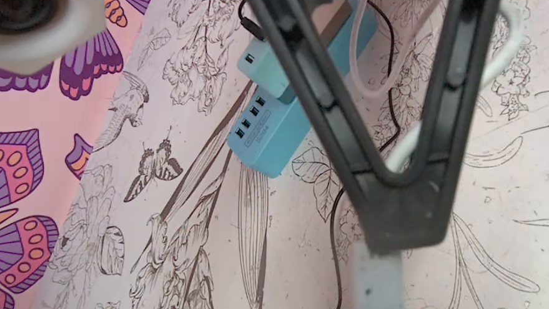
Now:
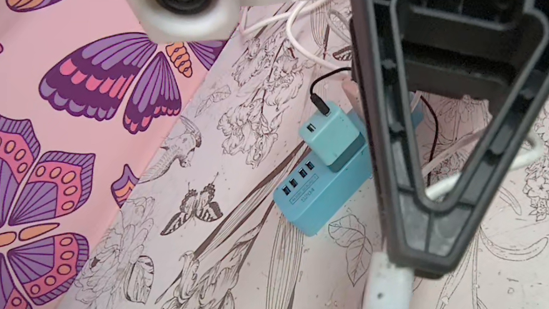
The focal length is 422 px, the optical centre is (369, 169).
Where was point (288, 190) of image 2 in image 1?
[242, 132]
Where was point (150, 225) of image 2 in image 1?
[112, 194]
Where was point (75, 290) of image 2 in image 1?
[51, 272]
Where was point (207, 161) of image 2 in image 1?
[158, 116]
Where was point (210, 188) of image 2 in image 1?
[165, 144]
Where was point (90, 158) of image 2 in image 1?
[33, 134]
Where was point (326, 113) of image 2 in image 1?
[262, 38]
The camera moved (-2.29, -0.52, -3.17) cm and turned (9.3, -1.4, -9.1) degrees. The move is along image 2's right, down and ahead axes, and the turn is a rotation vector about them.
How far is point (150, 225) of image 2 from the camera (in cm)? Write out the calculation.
In image 1: (112, 194)
Lens distortion: small
With the camera's turn undone = (112, 194) rotated by (-9.3, 1.4, 9.1) degrees = (116, 222)
Parallax in x = 116 - 150 = -34 px
Pixels from centre = 116 - 369 = -253 px
Depth = (focal length * move right - pixels from centre * move ahead) / parallax = (422 * (-2.29) - (-253) * (-3.17)) / (-34) = (-966.38 - 802.01) / (-34) = -1768.39 / (-34) = 52.0 cm
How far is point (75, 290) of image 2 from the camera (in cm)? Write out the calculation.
In image 1: (51, 272)
Lens distortion: small, but non-square pixels can throw off triangulation
Depth by eye ~ 53.1 cm
